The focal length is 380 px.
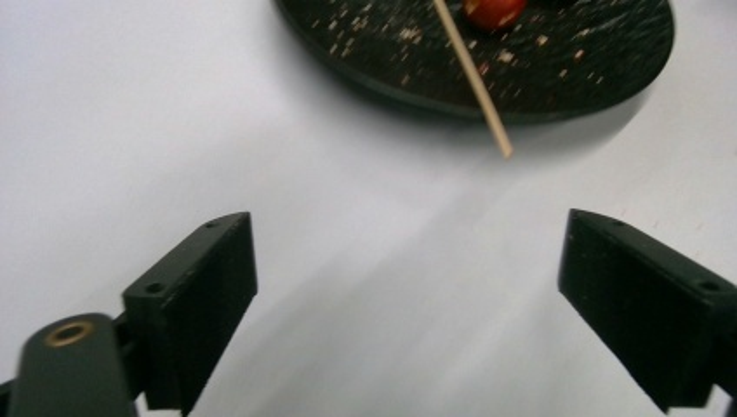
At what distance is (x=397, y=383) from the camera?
0.394 ft

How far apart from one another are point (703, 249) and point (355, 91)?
16.1 centimetres

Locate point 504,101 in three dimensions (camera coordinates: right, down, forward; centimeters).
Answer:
(5.7, -4.5, 15.7)

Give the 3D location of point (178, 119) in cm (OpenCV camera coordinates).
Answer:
(-8.4, -4.0, 16.6)

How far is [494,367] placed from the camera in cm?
12.4

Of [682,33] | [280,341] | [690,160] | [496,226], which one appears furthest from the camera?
[682,33]

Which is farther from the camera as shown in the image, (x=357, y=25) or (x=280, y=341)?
(x=357, y=25)

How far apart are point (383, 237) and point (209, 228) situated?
0.237 feet

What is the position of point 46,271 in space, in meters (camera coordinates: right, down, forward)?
(-0.112, 0.022, 0.129)

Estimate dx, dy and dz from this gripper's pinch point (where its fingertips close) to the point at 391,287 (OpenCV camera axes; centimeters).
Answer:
(-0.1, 2.1, 2.2)

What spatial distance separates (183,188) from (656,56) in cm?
21.8

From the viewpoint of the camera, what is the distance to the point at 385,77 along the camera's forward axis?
0.513 ft

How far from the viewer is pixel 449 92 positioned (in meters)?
0.16

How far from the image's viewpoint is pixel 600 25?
0.20 m

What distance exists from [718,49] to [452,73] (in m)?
0.17

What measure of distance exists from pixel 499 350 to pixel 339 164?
9.3cm

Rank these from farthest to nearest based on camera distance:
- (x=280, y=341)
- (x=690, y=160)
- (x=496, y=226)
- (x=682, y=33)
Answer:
1. (x=682, y=33)
2. (x=690, y=160)
3. (x=496, y=226)
4. (x=280, y=341)

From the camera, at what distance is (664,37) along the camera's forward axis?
181 millimetres

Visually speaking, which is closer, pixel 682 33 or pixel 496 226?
pixel 496 226

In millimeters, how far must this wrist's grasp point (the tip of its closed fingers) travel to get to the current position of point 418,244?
32

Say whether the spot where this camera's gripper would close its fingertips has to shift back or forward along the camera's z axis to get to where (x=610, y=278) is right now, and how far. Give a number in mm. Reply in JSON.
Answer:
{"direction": "back", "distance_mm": 34}

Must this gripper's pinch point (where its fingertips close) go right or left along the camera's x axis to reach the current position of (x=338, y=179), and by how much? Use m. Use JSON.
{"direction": "left", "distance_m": 0.022}

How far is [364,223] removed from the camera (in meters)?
0.15

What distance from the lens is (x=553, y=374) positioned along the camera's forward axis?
0.12 m

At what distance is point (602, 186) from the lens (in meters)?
0.16

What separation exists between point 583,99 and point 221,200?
155 millimetres

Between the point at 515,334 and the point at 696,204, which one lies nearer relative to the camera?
the point at 515,334
